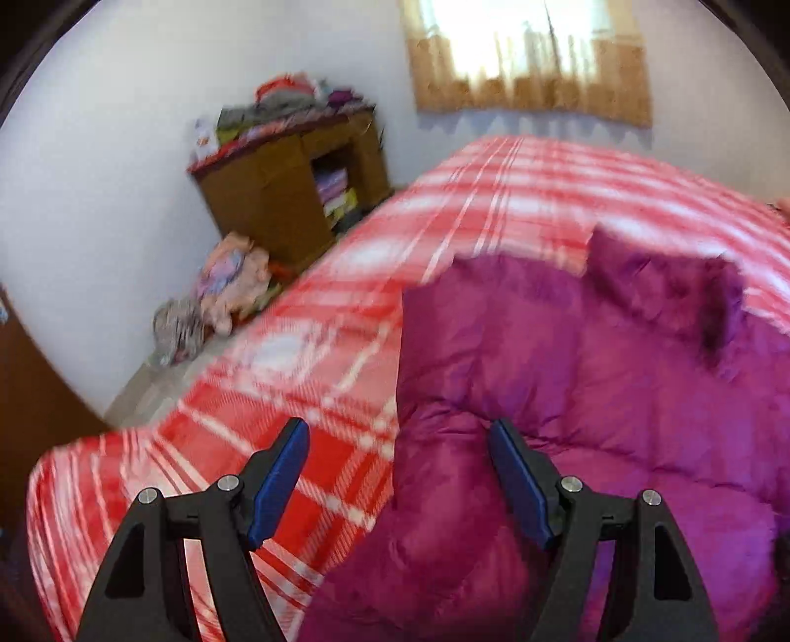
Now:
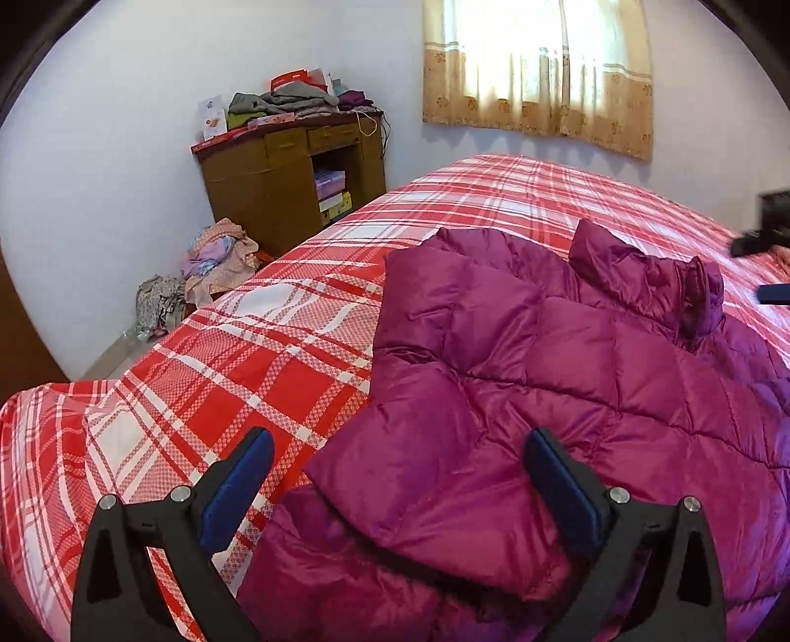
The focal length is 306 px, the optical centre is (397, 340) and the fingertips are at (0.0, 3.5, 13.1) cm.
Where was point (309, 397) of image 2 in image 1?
[334, 465]
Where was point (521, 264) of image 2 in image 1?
[540, 291]
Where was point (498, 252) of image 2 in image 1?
[517, 280]
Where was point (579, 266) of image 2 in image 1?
[598, 283]
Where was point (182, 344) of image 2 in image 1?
[205, 404]
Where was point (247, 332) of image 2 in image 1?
[265, 396]
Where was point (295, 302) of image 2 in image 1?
[308, 357]
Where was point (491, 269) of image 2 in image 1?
[512, 303]
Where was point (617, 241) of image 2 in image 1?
[635, 249]
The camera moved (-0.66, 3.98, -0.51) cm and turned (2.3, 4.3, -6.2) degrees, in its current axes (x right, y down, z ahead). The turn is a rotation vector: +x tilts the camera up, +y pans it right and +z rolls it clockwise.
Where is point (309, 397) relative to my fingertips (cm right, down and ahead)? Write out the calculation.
Same point in image 1: (334, 465)
Lens distortion: too large to triangulate
Depth by eye ~ 15.1 cm
Right of the camera ~ -4.5 cm
Down from the camera ~ 3.0 cm
Offset = (right, down, depth) - fingertips = (-4.5, 3.0, 15.1) - (0.0, 3.5, 13.1) = (-4.5, -0.5, 2.0) cm
Would closing now pinch that exact spot? no
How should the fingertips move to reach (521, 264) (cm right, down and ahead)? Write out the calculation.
Same point in image 1: (540, 291)
Lens distortion: too large to triangulate
Depth by eye ~ 18.7 cm
Right of the camera ~ 8.3 cm
Down from the camera ~ -5.0 cm
Offset = (right, down, depth) - fingertips = (8.3, -5.0, 18.7) - (0.0, 3.5, 13.1) = (8.3, -8.5, 5.6) cm
Would closing now pinch that exact spot? no
